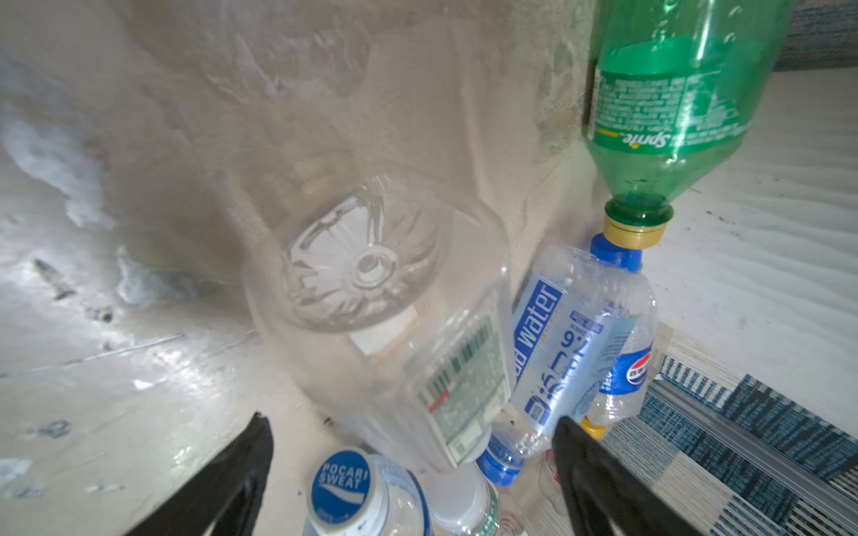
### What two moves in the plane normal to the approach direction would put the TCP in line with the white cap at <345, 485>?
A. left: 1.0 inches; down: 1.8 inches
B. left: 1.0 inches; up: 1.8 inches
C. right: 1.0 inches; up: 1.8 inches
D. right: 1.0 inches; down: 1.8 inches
A

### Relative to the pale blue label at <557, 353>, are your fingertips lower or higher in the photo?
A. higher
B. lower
B

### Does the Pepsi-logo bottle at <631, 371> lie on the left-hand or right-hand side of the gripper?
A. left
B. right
B

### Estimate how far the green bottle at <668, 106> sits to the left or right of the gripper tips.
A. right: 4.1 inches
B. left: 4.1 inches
A

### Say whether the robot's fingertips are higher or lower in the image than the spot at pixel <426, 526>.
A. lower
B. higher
B

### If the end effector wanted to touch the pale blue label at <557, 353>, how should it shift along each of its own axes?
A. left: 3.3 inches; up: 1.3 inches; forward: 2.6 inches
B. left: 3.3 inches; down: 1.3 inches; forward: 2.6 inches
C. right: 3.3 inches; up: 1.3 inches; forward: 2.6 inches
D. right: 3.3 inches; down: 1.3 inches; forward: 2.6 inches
D

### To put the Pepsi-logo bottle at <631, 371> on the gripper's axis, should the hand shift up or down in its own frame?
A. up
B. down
B

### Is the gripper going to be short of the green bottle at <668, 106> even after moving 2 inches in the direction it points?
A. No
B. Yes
B

